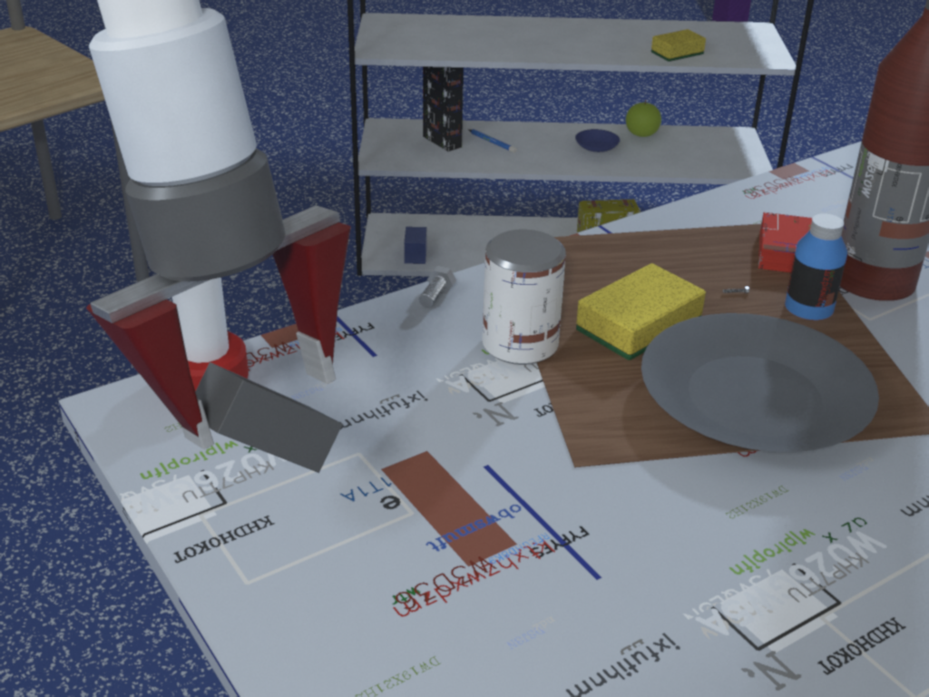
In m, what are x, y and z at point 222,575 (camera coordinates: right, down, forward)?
(-0.184, 0.173, 0.917)

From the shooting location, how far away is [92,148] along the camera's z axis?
3.160 m

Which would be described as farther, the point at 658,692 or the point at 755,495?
the point at 755,495

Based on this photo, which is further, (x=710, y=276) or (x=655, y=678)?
(x=710, y=276)

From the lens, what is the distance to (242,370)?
110.0cm

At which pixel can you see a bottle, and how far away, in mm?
[817,269], 1189 mm

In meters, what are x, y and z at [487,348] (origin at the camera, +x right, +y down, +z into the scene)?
(0.022, 0.000, 1.154)

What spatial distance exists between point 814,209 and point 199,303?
0.752 metres

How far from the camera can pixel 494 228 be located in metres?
2.830

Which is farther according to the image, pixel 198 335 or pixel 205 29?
pixel 198 335

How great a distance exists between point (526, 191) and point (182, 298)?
6.672ft

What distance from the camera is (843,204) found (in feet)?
4.691

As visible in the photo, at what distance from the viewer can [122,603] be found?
1864 millimetres

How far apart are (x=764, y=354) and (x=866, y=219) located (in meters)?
0.190

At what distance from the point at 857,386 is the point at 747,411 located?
0.350ft

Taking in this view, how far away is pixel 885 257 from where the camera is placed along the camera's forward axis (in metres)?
1.227

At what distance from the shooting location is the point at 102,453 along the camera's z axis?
3.383 ft

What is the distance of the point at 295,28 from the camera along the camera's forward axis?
3.906 metres

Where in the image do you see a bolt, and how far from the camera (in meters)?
(437,286), 1.227 meters
